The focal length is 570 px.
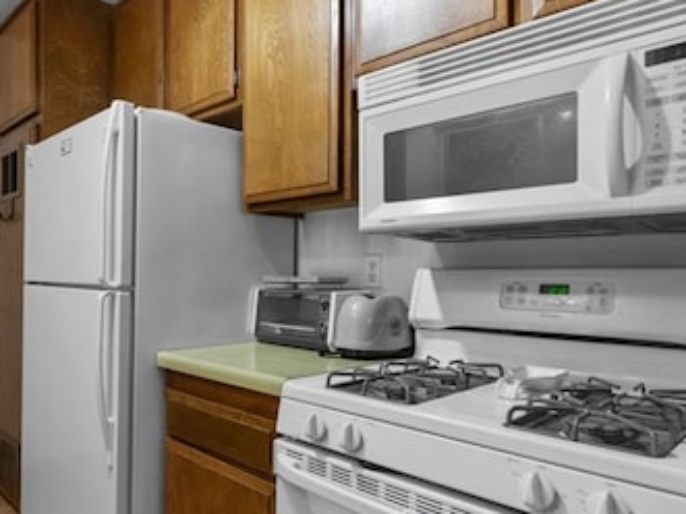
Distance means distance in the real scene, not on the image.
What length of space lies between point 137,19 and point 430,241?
166 centimetres

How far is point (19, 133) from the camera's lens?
8.21 feet

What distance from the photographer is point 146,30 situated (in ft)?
7.71

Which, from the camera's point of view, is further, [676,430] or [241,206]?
[241,206]

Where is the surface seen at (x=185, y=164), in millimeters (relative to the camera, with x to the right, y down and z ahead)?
(-511, -293, 1757)

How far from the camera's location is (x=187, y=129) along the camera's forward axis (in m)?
1.77

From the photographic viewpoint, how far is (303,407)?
122 cm

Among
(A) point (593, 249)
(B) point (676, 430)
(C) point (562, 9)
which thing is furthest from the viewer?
(A) point (593, 249)

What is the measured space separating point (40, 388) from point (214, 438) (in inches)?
35.6

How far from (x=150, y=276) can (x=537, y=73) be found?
3.71 feet

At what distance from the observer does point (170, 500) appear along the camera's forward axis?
62.8 inches

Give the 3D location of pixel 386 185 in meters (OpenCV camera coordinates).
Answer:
(0.09, -0.18, 1.46)

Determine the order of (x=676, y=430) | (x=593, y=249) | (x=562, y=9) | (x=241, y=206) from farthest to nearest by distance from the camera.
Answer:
1. (x=241, y=206)
2. (x=593, y=249)
3. (x=562, y=9)
4. (x=676, y=430)

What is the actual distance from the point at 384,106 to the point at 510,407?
779 mm

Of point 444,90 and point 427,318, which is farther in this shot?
point 427,318

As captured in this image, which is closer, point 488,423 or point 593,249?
point 488,423

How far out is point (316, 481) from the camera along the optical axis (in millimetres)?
1147

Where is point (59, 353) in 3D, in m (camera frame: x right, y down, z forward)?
(-0.99, 0.34, 1.82)

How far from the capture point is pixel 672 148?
1108mm

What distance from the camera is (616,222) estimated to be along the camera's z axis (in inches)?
52.4

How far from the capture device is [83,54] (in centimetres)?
246

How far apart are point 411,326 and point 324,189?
0.48m

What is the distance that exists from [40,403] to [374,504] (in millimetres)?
1479
